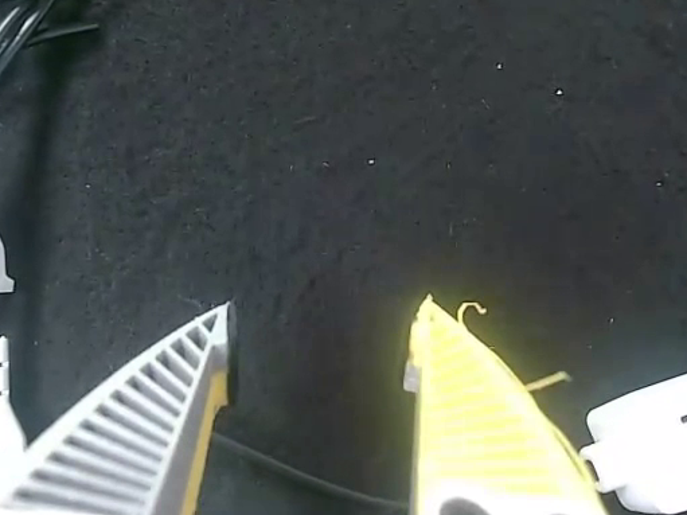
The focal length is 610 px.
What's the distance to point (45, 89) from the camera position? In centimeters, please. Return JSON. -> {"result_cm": 19.0}
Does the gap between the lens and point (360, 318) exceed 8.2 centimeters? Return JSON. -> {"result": true}
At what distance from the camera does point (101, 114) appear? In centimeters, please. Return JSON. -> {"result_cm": 19.0}
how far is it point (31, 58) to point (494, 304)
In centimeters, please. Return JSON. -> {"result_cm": 16.7}
